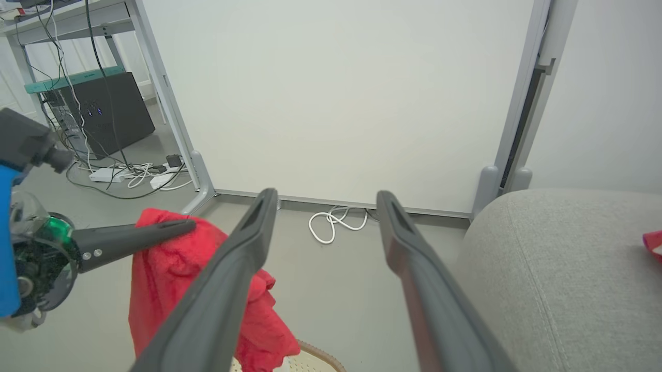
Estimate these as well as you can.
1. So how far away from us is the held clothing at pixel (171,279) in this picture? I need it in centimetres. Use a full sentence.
Relative to the camera, the held clothing at pixel (171,279) sits at a depth of 19.1 centimetres.
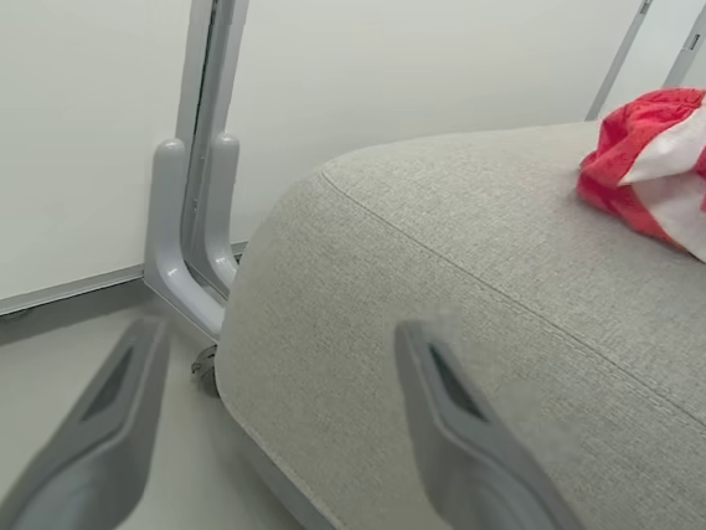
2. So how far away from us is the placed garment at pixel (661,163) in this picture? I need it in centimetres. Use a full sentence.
Relative to the camera, the placed garment at pixel (661,163) sits at a depth of 37.8 centimetres.
